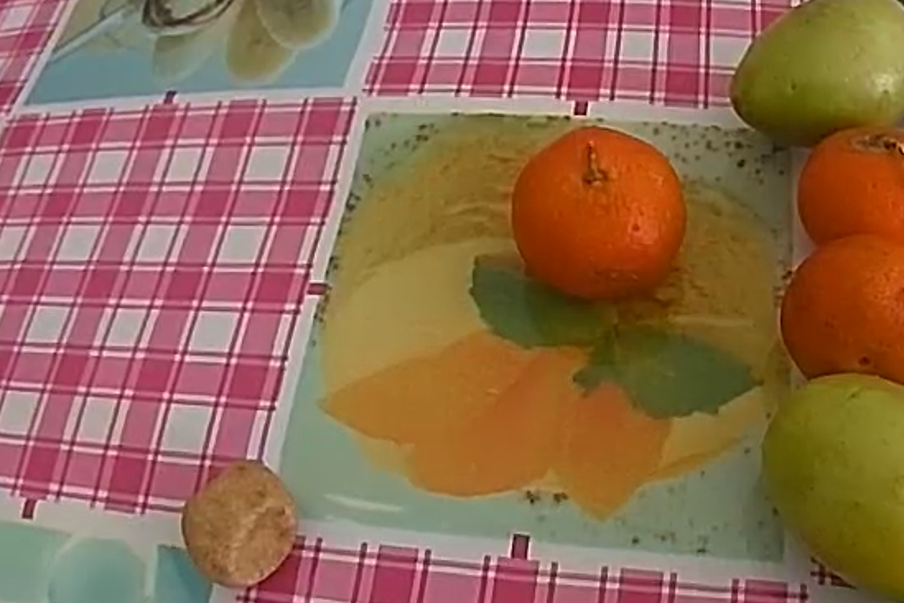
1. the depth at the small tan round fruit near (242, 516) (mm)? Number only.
203
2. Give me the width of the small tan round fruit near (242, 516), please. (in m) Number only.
0.025
